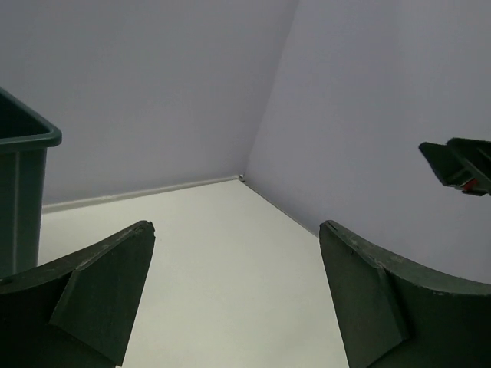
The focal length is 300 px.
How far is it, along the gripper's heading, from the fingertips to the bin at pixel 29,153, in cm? Something like 14.3 centimeters.
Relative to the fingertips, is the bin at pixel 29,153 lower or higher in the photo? In the photo, the bin at pixel 29,153 appears higher than the fingertips.
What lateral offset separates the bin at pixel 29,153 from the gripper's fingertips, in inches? Looks like 8.8 inches left.
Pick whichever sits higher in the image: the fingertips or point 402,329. In the image, the fingertips appear higher than point 402,329.
